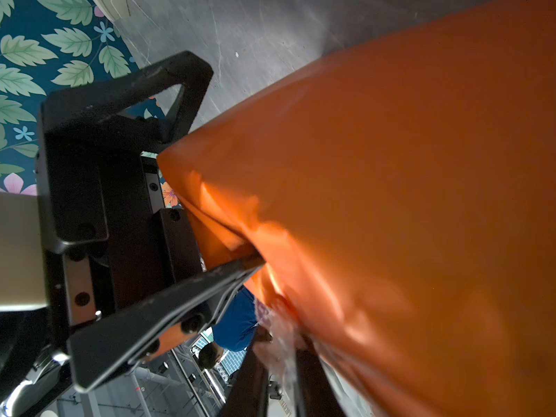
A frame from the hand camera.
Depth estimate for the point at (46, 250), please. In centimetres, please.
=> About 10.2 centimetres
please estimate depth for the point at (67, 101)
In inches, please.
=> About 3.8 inches
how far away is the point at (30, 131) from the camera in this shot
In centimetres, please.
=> About 48.0 centimetres
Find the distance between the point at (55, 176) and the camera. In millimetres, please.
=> About 99 millimetres
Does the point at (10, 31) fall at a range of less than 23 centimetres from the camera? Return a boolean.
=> False
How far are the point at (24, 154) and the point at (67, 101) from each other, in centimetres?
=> About 60.1 centimetres
